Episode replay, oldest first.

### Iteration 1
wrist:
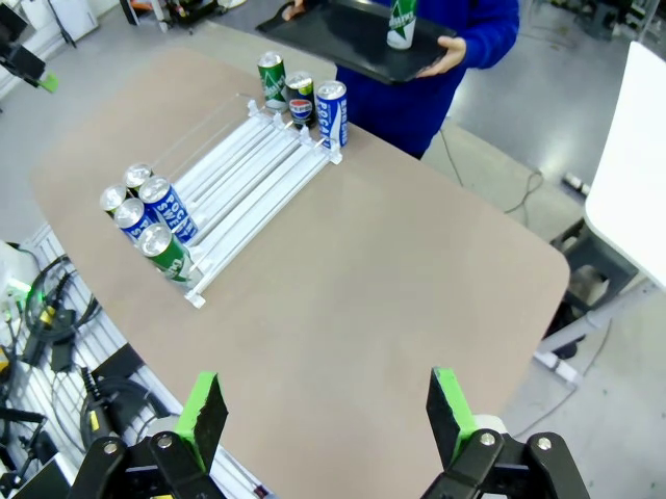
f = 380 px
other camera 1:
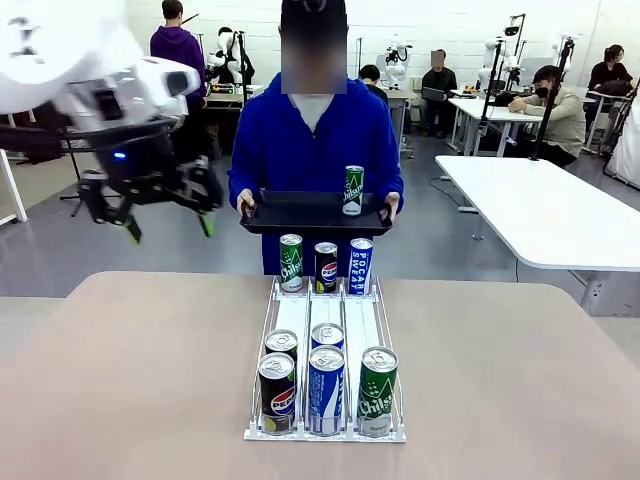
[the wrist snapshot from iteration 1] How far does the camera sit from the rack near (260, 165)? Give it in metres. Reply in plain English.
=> I'd estimate 0.70 m.
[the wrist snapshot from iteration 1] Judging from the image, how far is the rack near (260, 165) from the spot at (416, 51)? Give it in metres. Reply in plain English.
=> Around 0.36 m.

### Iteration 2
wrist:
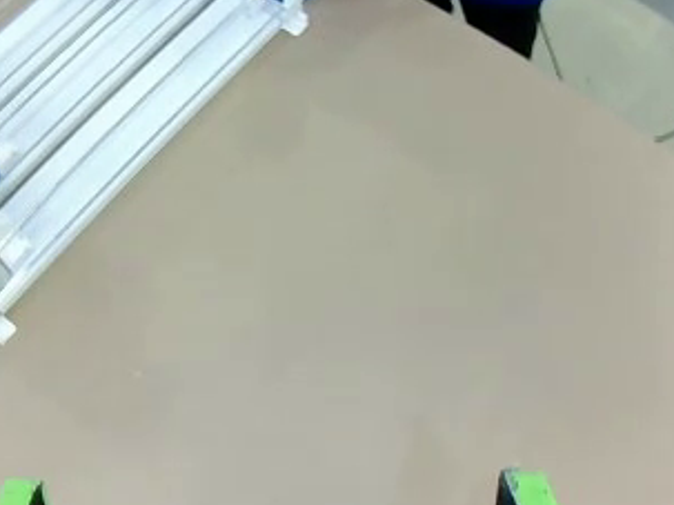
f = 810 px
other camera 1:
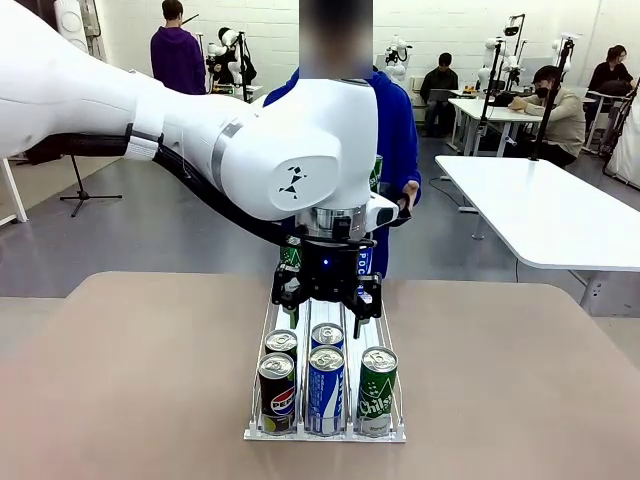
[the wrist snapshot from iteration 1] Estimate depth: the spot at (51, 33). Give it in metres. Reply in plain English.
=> Depth: 2.61 m.
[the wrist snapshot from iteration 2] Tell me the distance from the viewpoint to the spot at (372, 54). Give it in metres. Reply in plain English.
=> Roughly 0.69 m.
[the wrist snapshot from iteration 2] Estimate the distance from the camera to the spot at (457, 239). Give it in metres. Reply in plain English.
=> 0.62 m.
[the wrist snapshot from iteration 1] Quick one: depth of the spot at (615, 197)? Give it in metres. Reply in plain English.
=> Its depth is about 0.67 m.
